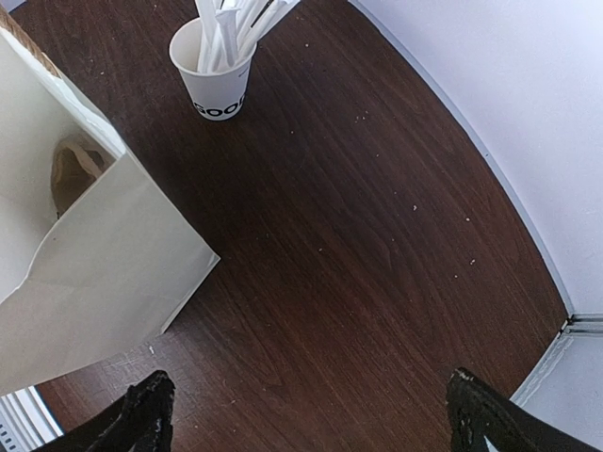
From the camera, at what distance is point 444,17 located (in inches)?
14.77

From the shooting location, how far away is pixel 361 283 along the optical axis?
0.361 m

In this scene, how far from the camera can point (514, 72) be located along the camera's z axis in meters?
0.337

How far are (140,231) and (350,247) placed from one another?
0.884ft

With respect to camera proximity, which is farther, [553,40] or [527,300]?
[527,300]

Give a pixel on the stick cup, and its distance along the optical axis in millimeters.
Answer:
(215,78), 274 millimeters

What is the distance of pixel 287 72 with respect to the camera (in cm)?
40.7

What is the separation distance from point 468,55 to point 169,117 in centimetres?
42.9

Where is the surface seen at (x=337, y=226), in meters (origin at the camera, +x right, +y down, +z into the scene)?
(0.037, 0.003, 0.371)

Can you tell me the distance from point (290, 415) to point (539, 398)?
15.51 inches

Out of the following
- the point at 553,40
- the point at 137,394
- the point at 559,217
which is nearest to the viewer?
the point at 137,394

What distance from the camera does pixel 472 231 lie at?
0.403m

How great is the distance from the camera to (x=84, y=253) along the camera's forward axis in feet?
0.327

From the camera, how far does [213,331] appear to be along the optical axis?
32.3 cm

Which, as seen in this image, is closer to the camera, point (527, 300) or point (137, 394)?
point (137, 394)

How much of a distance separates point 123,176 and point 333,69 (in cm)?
39.6

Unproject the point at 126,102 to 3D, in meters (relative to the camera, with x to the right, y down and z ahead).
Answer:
(-0.240, -0.162, 0.360)

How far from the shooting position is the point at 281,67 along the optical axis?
407 millimetres
